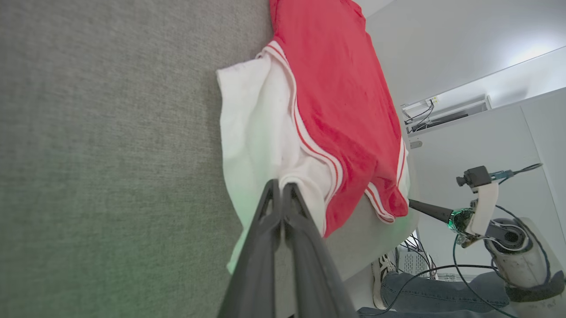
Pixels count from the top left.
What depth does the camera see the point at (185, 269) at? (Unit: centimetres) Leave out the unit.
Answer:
12.0
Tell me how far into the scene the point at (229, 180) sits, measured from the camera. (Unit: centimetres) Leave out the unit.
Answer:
13.0
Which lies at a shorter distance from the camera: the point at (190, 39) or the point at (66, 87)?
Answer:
point at (66, 87)
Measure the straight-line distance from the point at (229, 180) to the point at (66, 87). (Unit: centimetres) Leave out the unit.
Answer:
8.6
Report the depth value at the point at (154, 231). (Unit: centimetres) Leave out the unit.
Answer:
11.1
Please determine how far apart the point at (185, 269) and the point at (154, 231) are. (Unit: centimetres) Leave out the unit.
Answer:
2.9
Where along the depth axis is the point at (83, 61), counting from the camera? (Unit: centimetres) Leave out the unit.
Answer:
9.6
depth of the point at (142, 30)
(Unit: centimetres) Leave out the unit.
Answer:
11.4
